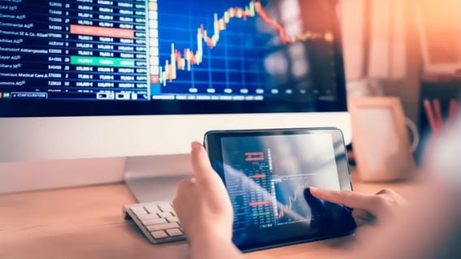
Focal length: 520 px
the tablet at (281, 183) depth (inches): 24.7
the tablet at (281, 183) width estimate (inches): 7.7
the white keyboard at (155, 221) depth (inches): 24.9
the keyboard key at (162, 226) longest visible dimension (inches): 1.6
